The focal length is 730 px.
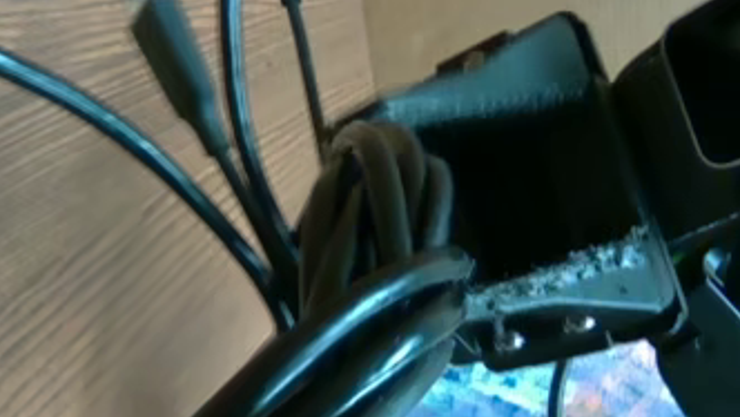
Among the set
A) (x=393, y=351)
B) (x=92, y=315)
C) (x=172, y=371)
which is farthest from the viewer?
(x=172, y=371)

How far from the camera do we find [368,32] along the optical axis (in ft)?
2.85

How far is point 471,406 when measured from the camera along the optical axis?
3.370 ft

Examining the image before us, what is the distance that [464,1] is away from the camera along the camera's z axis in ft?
2.71

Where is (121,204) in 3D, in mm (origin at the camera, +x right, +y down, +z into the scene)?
(-150, -2, 435)

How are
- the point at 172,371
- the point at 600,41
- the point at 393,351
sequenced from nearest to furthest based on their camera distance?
the point at 393,351
the point at 172,371
the point at 600,41

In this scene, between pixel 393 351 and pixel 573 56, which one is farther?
pixel 573 56

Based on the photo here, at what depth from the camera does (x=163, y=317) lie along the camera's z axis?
1.537ft

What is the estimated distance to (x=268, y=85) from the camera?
2.041 feet

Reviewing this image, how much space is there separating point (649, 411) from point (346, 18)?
0.63 meters

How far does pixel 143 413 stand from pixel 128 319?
0.06 metres

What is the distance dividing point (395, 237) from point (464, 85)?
3.68 inches

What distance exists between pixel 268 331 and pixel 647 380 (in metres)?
0.57

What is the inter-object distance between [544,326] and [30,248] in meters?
0.28

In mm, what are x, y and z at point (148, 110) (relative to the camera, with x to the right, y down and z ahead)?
(-142, -62, 467)

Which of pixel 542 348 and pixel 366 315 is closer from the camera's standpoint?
pixel 366 315

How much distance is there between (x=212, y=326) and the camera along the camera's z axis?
1.716 ft

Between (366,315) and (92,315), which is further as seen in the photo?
(92,315)

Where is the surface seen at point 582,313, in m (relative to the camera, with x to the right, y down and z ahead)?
(0.054, 0.027, 0.183)

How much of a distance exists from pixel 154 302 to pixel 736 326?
0.34 meters

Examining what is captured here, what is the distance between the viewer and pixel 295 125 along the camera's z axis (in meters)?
0.67

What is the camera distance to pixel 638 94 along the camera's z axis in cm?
20.9

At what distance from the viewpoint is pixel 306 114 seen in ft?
2.27
